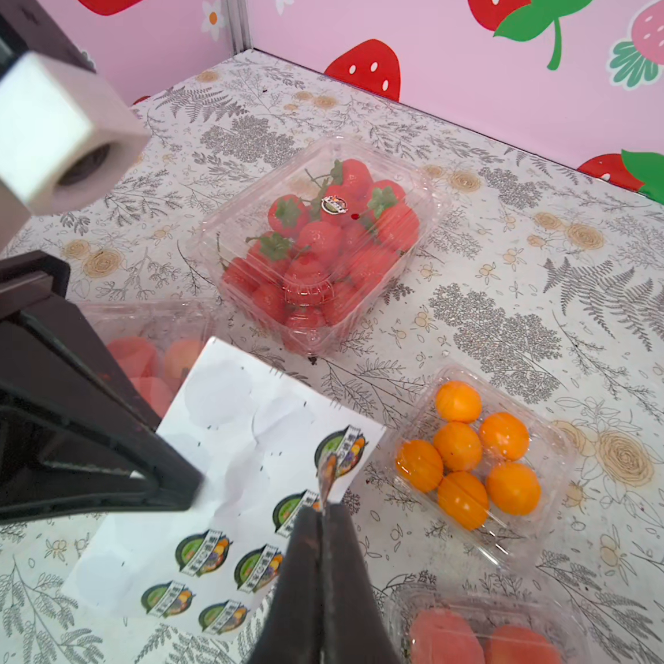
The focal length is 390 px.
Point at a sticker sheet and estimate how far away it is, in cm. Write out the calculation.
Pixel: (228, 445)
Endpoints: (158, 618), (300, 382)
Apparent size = sqrt((300 - 158)^2 + (618 - 382)^2) = 275 px
True size: about 10.0 cm
Distance from the camera = focal length * true size / apparent size = 390 * 10.0 / 275 = 14.2 cm
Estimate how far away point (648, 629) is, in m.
0.24
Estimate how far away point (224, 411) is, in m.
0.13
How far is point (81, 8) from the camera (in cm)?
55.7
